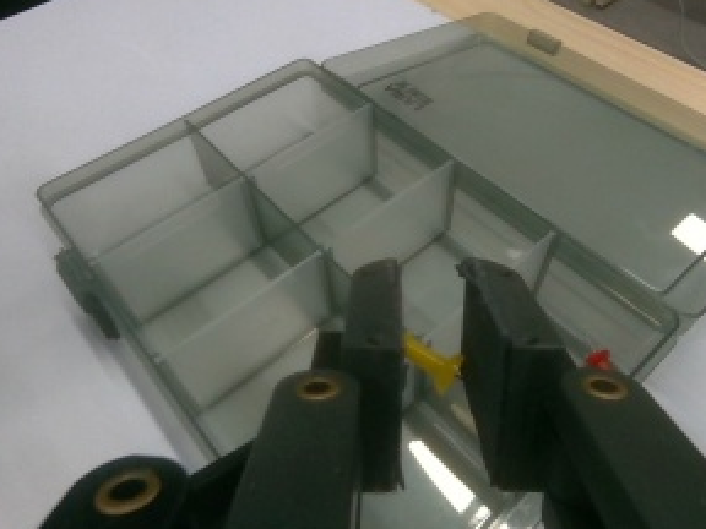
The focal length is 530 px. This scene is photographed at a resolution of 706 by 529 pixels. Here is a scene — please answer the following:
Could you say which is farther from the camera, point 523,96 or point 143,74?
point 143,74

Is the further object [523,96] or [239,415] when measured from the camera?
[523,96]

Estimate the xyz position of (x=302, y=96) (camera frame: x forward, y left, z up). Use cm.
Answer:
(25.6, 2.4, 8.0)

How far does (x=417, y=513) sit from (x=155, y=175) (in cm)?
17.1

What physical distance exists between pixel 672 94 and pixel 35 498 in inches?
14.90

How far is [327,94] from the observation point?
25.1cm

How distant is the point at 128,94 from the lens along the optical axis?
0.311 metres

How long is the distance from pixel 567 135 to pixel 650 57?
0.442 ft

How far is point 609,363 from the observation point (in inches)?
7.31

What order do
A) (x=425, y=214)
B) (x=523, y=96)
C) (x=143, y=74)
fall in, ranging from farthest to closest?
(x=143, y=74)
(x=523, y=96)
(x=425, y=214)

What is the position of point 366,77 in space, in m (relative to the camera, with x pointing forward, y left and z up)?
(0.305, -0.008, 0.107)

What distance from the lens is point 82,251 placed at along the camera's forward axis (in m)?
0.187

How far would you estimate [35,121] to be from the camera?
0.984ft

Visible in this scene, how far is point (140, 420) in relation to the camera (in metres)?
0.194

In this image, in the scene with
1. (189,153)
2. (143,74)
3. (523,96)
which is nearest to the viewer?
(189,153)

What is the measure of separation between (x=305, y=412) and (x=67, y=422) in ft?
0.552

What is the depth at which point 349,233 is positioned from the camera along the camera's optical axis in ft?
0.606

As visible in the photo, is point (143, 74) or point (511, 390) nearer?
point (511, 390)

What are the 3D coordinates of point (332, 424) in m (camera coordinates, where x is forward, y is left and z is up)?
(0.062, 0.002, -0.018)

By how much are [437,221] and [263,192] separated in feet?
0.236

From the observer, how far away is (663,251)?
0.219 meters

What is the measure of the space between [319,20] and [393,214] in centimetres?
20.8

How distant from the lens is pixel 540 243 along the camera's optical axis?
17.4 centimetres
